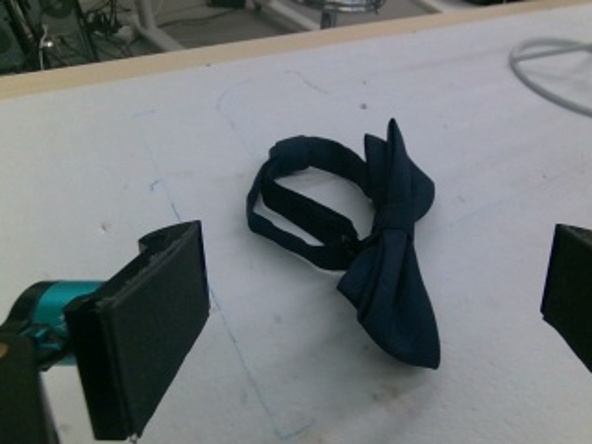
the spot at (337,235) depth estimate: 7.5 in
deeper object, the spot at (295,320) vs the spot at (163,78): the spot at (163,78)
measured depth of the spot at (80,97): 10.9 in
proximity winner the spot at (291,311) vs the spot at (98,37): the spot at (291,311)
distance camera to the spot at (130,246): 7.7 in
3D dist the spot at (337,235) to the spot at (295,320): 1.8 in
Euclidean the spot at (80,97)–the spot at (98,37): 64.0 in
